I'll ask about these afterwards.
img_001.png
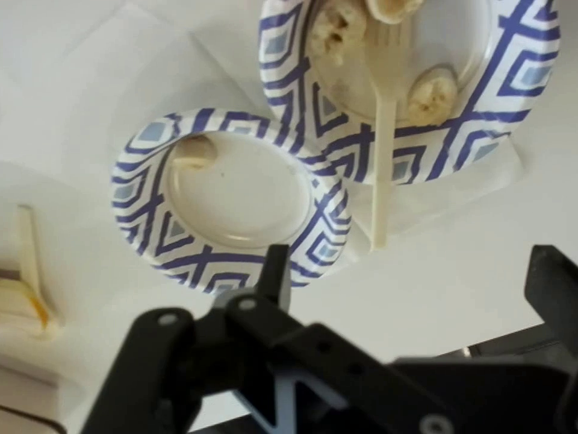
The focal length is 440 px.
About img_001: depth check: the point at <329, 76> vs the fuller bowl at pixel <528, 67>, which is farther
the point at <329, 76>
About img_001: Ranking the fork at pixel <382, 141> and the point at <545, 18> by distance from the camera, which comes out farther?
the fork at pixel <382, 141>
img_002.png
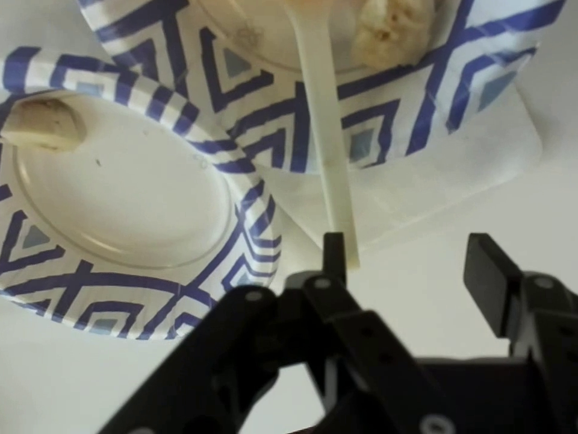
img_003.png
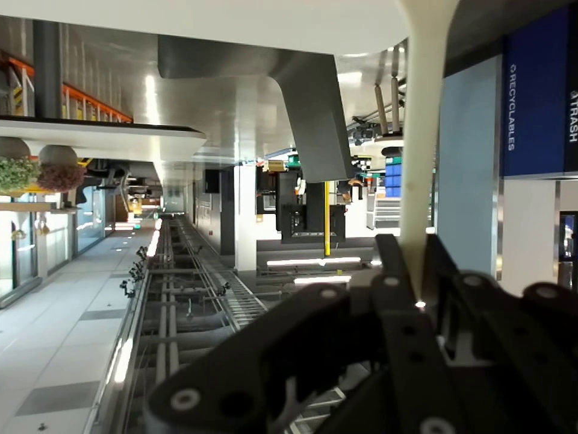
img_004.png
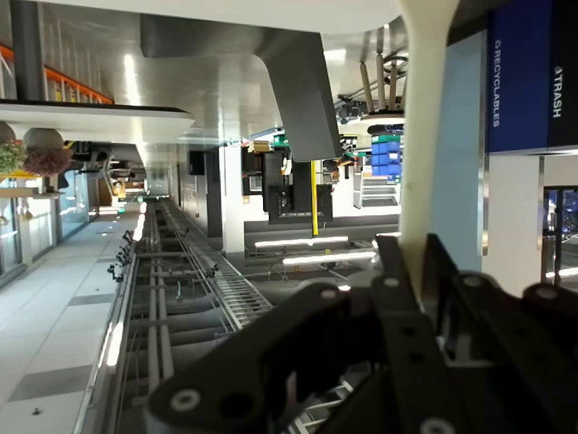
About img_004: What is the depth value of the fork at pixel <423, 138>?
0.137 m
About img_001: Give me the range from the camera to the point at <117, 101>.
0.276 m
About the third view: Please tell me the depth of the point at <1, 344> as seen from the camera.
4.884 m
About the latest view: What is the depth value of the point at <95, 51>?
3.099 m
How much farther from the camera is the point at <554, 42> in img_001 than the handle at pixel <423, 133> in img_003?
0.070 m
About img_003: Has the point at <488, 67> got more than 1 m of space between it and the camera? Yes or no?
yes
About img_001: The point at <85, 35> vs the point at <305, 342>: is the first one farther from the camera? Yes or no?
yes
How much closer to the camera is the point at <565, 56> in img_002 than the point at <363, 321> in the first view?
0.231 m
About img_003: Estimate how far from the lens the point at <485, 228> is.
2.470 m
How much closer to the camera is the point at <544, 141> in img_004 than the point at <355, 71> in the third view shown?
1.080 m
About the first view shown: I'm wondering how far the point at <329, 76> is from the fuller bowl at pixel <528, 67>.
0.106 m
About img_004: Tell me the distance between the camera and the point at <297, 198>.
7.161 m
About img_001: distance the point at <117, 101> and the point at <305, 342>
0.232 m
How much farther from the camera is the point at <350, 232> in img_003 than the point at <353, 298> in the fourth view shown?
7.169 m
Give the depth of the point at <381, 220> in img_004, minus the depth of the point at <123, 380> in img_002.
7.022 m
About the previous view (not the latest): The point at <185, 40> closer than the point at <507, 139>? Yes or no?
yes
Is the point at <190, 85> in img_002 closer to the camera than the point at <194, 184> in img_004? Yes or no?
yes
